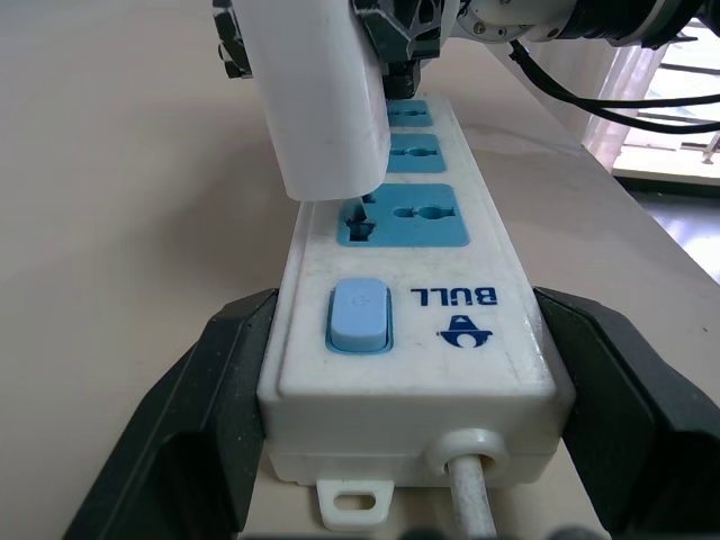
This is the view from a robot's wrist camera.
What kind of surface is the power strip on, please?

A plain, pale beige tabletop

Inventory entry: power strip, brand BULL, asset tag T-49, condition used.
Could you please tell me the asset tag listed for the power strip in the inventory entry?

Asset tag T-49

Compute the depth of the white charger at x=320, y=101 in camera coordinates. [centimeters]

8 centimeters from the camera.

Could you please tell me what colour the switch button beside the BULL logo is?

The switch button is light blue.

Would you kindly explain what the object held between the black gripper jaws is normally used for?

It is a power strip, normally used to supply electricity to several devices from one wall outlet.

